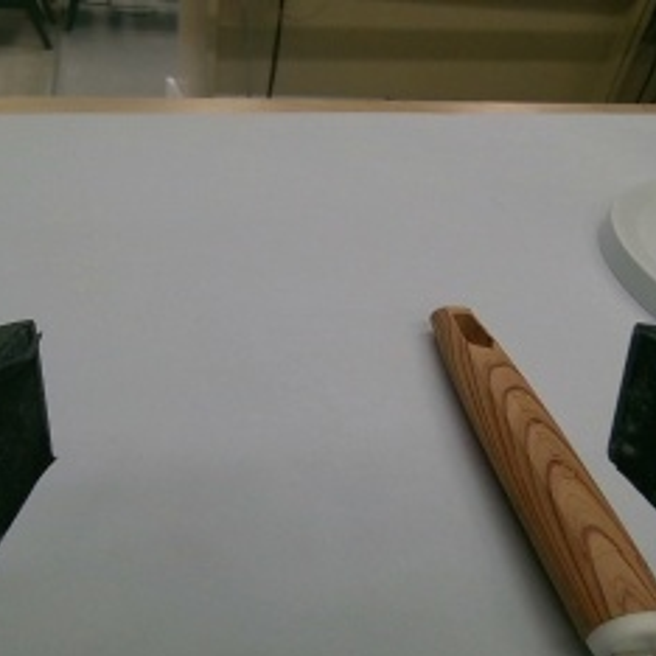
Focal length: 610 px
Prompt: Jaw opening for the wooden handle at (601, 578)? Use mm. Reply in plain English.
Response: The width across the wooden handle at (601, 578) works out to 19 millimeters.

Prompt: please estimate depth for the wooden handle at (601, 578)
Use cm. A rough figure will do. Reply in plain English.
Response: The wooden handle at (601, 578) is at a depth of 13 centimeters.

